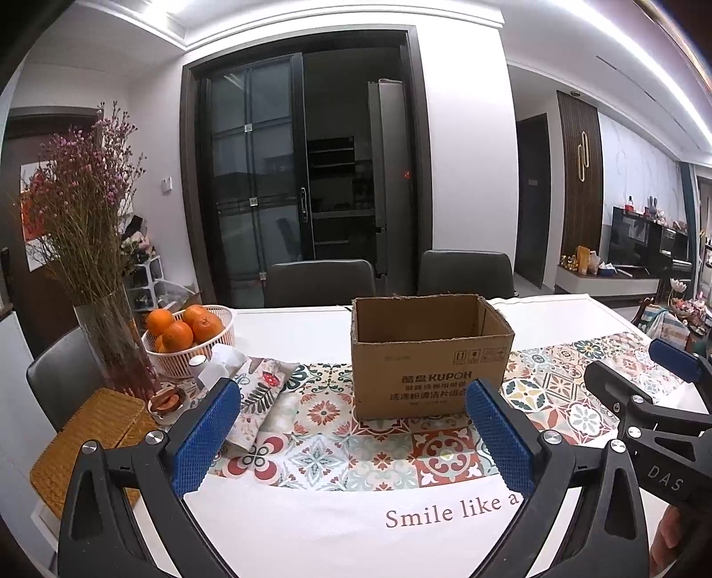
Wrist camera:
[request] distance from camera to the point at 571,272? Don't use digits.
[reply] Two hundred three centimetres
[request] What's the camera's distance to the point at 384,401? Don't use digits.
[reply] Thirty-eight centimetres
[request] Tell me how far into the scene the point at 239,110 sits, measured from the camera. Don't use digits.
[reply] One hundred thirty-two centimetres
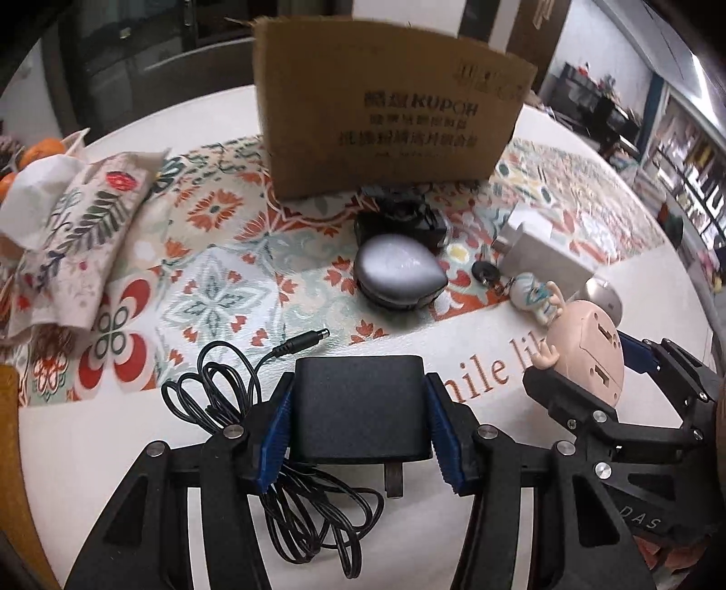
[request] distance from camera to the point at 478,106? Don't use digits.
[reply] Sixteen centimetres
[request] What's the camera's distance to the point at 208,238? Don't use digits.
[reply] Nineteen centimetres
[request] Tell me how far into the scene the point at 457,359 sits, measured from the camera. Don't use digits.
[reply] Sixteen centimetres
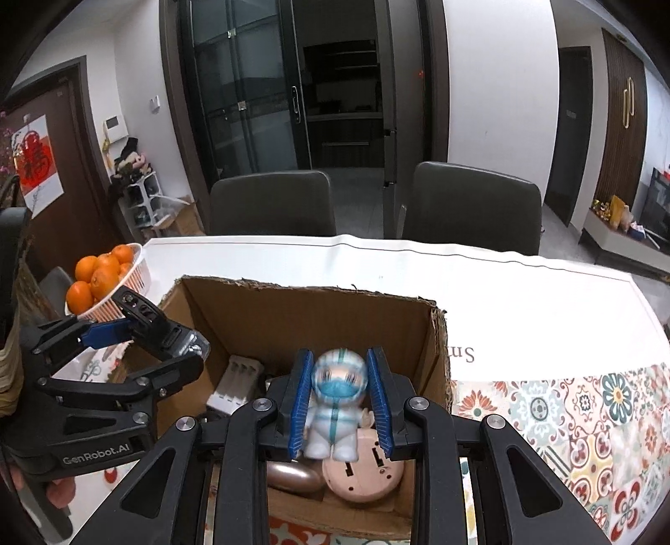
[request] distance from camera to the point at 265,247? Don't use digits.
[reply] Fifty-two centimetres
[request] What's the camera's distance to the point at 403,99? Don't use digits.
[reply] One hundred six centimetres
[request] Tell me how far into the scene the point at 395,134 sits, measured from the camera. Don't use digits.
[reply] One hundred twenty-two centimetres
